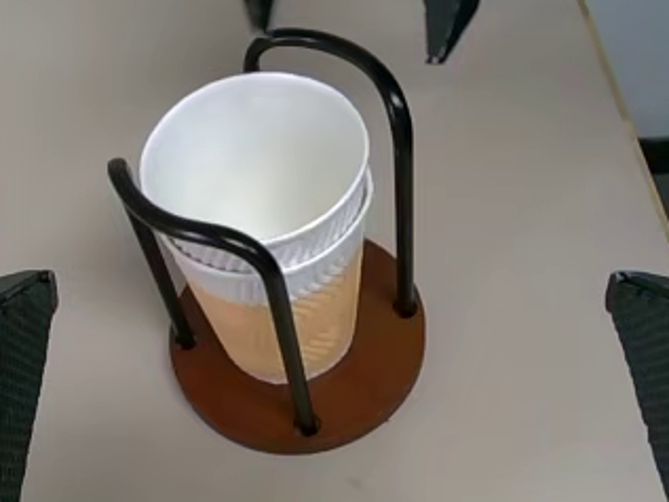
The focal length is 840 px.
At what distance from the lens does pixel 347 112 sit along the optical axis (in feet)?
0.87

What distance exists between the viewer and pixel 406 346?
0.33 m

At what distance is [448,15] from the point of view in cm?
23.8

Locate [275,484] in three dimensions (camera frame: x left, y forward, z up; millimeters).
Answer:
(23, 310, -87)

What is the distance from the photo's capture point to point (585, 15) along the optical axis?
1.469ft

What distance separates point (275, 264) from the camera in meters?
0.23

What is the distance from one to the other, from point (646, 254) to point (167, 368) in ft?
0.68

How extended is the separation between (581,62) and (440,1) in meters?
0.21

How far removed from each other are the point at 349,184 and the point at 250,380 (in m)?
0.10

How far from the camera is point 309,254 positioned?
246 millimetres

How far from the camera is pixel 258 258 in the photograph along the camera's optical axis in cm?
22.5

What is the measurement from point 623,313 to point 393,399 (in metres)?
0.22

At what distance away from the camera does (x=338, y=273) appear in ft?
0.89

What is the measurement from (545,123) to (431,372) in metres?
0.15

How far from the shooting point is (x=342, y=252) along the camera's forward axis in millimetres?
261

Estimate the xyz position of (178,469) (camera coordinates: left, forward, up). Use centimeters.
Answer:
(6.0, 31.5, -8.4)

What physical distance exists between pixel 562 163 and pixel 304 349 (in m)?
0.17

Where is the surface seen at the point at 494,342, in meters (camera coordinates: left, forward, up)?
(-0.063, 0.339, -0.036)
